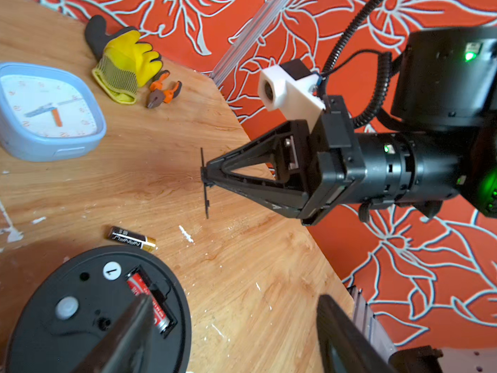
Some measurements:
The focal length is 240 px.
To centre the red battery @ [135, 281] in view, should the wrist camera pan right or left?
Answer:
Left.
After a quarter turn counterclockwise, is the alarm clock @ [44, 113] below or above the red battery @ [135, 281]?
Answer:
Below.
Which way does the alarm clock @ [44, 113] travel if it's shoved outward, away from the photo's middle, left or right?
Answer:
Left.
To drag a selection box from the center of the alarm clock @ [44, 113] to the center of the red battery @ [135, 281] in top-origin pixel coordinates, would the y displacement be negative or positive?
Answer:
Positive.
